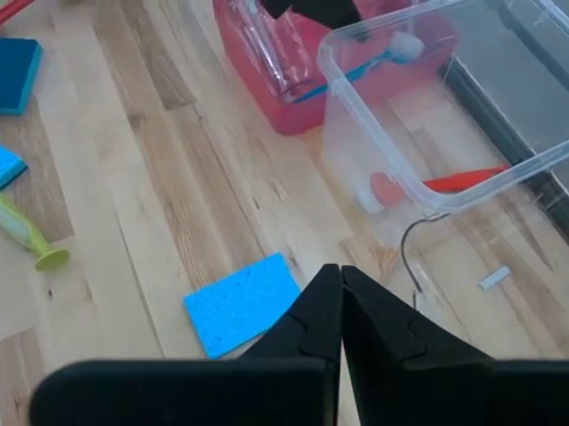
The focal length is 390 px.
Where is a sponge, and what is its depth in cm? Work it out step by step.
Position in the image: (256, 304)
Endpoints: (195, 330), (295, 281)
Size in pixels = sqrt((295 - 195)**2 + (330 - 281)**2) = 111 px
Real size ~ 10.3 cm
Distance = focal length * real size / size in pixels = 390 * 10.3 / 111 = 36.2 cm
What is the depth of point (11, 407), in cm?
32.2
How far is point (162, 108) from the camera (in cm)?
46.0
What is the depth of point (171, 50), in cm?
49.9
